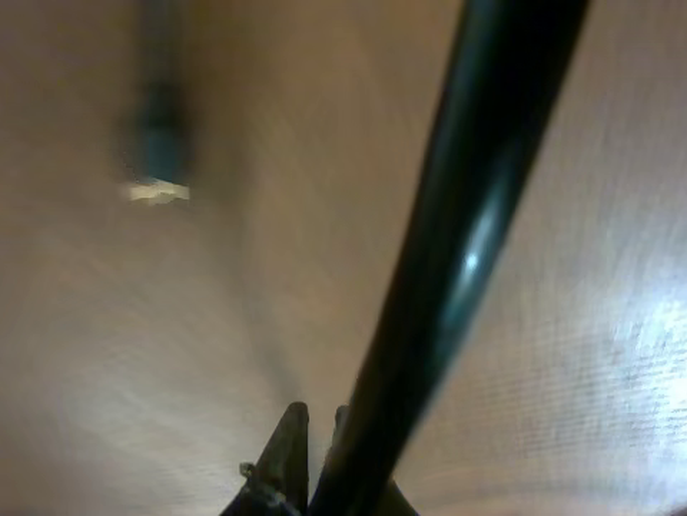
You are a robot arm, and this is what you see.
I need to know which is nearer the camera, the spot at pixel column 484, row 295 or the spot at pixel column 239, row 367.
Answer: In the comparison between the spot at pixel column 484, row 295 and the spot at pixel column 239, row 367, the closer to the camera is the spot at pixel column 484, row 295.
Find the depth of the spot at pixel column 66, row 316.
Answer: Looking through the camera, the spot at pixel column 66, row 316 is about 7.1 in away.
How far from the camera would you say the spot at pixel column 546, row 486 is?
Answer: The range from the camera to the spot at pixel column 546, row 486 is 6.6 in.
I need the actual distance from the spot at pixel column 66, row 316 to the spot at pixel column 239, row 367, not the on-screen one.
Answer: A straight line from the spot at pixel column 66, row 316 to the spot at pixel column 239, row 367 would be 2.9 in long.
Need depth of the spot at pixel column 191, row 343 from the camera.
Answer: The distance from the camera to the spot at pixel column 191, row 343 is 6.9 in.
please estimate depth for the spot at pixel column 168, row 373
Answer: Along the camera's viewing axis, the spot at pixel column 168, row 373 is 7.1 in out.
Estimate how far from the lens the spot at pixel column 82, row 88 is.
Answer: The distance between the lens and the spot at pixel column 82, row 88 is 5.9 in.
